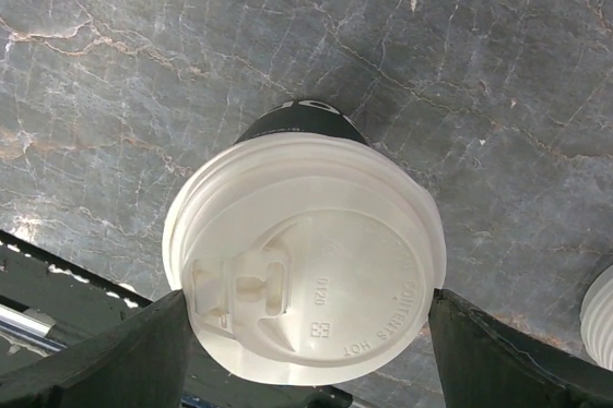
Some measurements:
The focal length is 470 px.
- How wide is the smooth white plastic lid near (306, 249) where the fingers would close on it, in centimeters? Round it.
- 9 cm
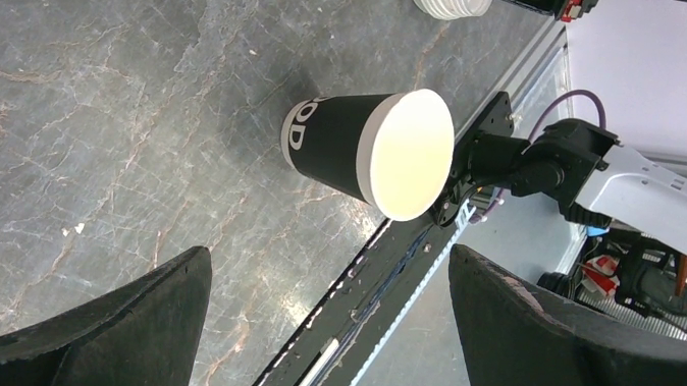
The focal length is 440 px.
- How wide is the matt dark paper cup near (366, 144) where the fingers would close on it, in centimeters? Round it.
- 7 cm
